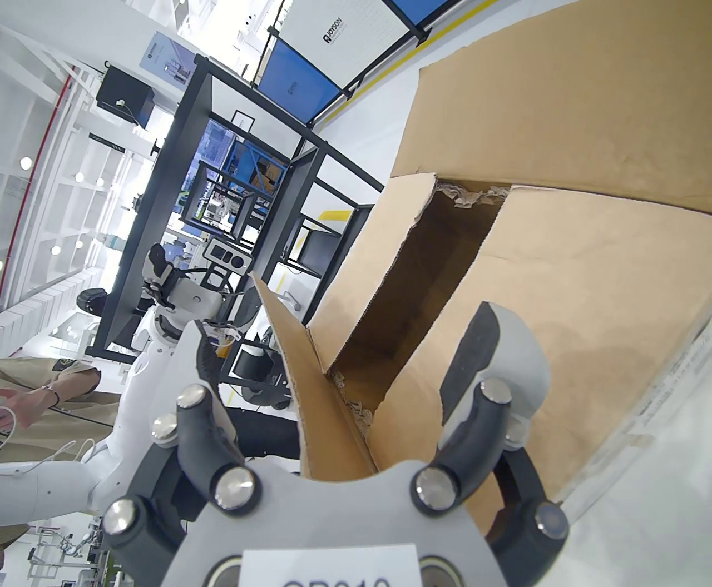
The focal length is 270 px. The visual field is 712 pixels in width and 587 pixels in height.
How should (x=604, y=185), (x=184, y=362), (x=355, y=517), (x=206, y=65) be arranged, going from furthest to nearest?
(x=206, y=65) → (x=604, y=185) → (x=184, y=362) → (x=355, y=517)

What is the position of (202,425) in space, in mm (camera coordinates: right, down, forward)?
(-37, 34, 71)

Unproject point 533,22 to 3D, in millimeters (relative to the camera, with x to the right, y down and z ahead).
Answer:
(138, -199, 168)

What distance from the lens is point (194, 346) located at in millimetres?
97

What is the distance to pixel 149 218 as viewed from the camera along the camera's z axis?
65.1cm

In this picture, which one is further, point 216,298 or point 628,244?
point 216,298

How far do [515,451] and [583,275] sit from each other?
107 millimetres

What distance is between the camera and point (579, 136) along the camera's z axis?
139 mm

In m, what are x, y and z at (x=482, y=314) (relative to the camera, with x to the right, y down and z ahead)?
(0.048, 0.007, 0.092)

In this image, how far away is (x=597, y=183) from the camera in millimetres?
131

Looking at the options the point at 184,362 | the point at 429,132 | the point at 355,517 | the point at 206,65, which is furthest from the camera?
the point at 206,65

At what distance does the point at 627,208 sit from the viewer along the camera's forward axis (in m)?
0.120

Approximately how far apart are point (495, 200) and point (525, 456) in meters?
0.193

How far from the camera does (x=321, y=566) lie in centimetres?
4.7

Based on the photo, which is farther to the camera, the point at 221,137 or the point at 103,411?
the point at 221,137

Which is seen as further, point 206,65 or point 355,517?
point 206,65

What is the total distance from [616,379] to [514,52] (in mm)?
229

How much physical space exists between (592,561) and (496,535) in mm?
256

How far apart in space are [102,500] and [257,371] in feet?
3.299

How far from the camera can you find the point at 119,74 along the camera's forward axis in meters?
3.134

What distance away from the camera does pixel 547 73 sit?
155 millimetres

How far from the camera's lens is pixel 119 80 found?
124.47 inches
